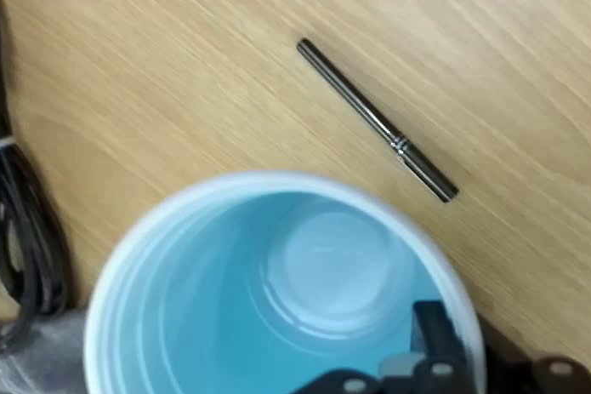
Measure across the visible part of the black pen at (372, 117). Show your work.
Real span ≈ 13.5 cm
Edges: (298, 43), (453, 198)
Apparent span = √((453 - 298)² + (198 - 43)²) = 219 px
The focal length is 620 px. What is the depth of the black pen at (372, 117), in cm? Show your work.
Depth = focal length × real span / apparent span = 620 × 13.5 / 219 = 38.2 cm
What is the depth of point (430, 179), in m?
0.388
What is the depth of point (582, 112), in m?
0.362
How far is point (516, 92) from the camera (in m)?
0.367
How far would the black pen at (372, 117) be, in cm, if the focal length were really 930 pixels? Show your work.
Depth = focal length × real span / apparent span = 930 × 13.5 / 219 = 57.3 cm
